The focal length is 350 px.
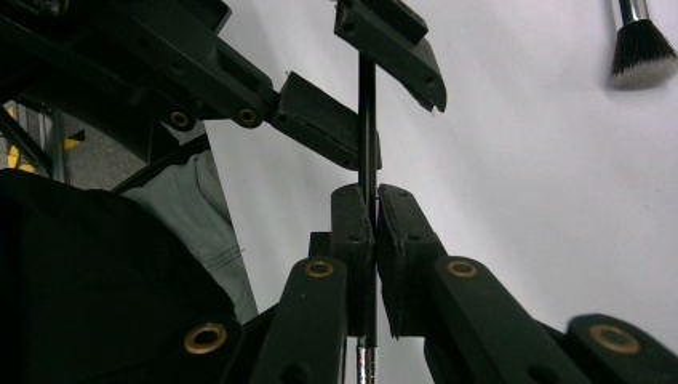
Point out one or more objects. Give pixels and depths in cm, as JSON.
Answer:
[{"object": "thin black stick", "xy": [366, 120], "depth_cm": 9.5}]

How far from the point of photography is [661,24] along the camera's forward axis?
180 mm

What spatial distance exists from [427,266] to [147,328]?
0.243 metres

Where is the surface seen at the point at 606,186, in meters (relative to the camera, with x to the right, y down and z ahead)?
(0.129, -0.003, 0.165)

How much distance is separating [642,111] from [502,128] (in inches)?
2.52

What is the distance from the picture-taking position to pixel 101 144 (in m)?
1.015

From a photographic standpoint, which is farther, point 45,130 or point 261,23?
point 45,130

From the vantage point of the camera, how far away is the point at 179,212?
336 millimetres

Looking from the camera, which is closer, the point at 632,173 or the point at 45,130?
the point at 632,173

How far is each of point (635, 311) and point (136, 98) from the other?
21.3 centimetres

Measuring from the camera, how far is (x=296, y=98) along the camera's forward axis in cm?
11.8

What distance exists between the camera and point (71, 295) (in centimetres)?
22.7

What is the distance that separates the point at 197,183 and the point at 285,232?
0.616 ft

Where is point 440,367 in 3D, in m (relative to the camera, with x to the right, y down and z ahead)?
(0.020, 0.034, 0.067)

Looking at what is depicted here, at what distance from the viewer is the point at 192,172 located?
1.174ft

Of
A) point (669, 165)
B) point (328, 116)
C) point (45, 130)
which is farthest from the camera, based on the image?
point (45, 130)

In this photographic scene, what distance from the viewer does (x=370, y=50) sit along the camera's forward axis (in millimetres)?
88

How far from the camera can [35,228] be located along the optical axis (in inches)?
9.52
